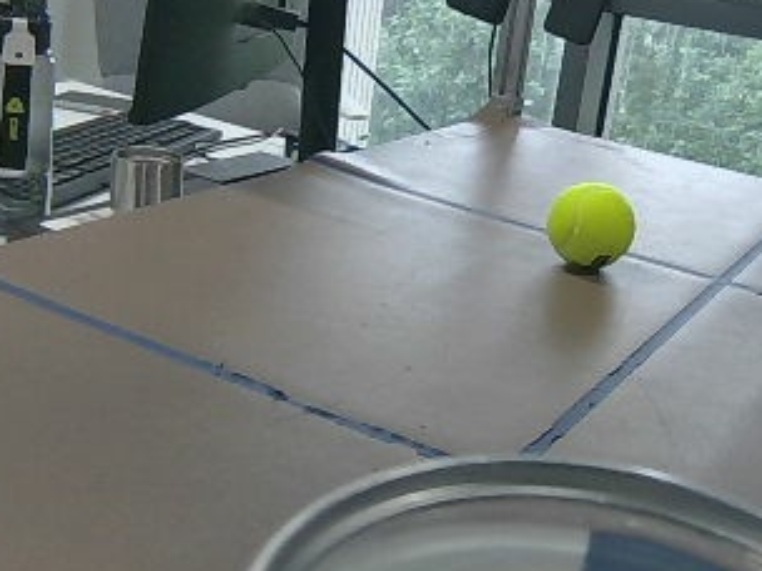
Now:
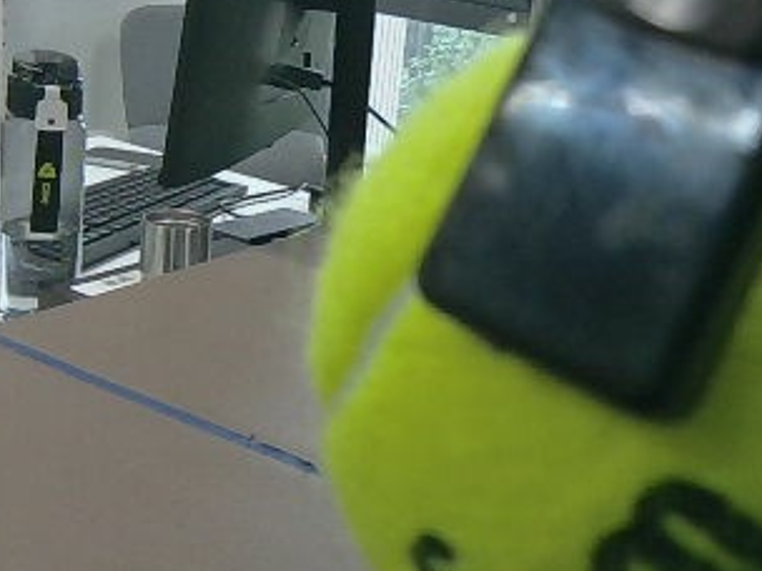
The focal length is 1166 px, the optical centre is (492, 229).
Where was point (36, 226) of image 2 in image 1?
[4, 163]
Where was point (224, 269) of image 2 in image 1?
[196, 203]
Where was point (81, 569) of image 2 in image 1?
[44, 491]
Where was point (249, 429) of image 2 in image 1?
[218, 358]
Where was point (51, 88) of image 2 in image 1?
[18, 21]
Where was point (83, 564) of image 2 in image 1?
[46, 486]
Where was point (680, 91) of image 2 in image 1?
moved
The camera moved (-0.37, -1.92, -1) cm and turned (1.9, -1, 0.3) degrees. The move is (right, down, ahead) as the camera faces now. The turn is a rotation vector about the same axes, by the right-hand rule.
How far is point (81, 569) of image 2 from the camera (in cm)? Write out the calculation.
Same point in image 1: (44, 491)
Lens distortion: small
With the camera's turn undone = (44, 491) rotated by (-1.9, 1, -0.3) degrees = (65, 532)
Shift in y = 532 - 569 = -37 px
Pixels from centre = 532 - 229 = 303 px
Depth = (focal length * move down - pixels from centre * move ahead) / shift = (1166 * (-1.92) - 303 * (-1)) / (-37) = (-2238.72 - (-303)) / (-37) = -1935.72 / (-37) = 52.3 cm
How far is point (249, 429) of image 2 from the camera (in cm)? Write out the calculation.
Same point in image 1: (218, 358)
Lens distortion: small
With the camera's turn undone = (218, 358) rotated by (-1.9, 1, -0.3) degrees = (239, 398)
Shift in y = 398 - 429 = -31 px
Pixels from centre = 398 - 229 = 169 px
Depth = (focal length * move down - pixels from centre * move ahead) / shift = (1166 * (-1.92) - 169 * (-1)) / (-31) = (-2238.72 - (-169)) / (-31) = -2069.72 / (-31) = 66.8 cm
